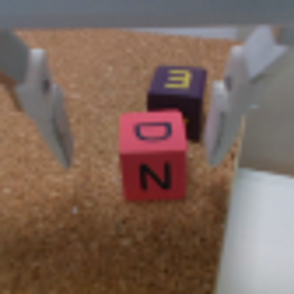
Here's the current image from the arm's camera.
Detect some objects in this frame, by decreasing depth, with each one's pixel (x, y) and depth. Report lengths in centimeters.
1. dark purple letter block: [180, 89]; 22.5 cm
2. red letter block: [152, 145]; 18.1 cm

